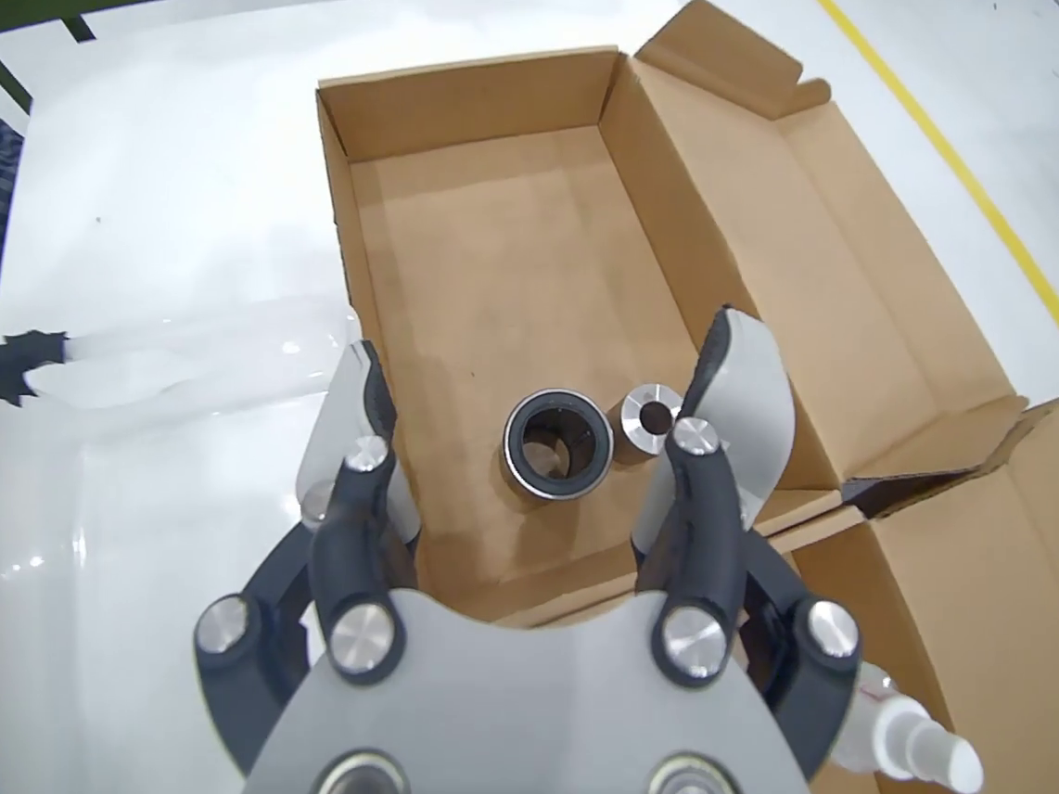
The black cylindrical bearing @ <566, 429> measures 2.0 in across.
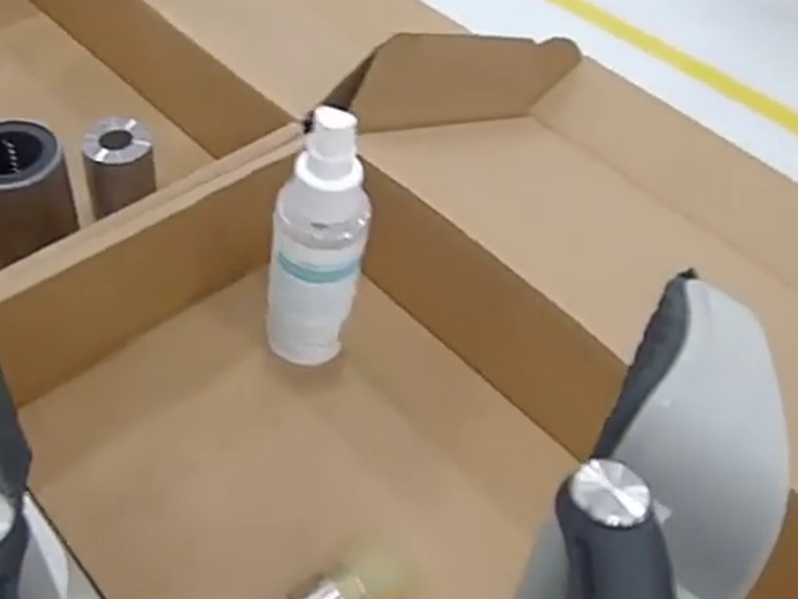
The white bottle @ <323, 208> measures 1.5 in across.
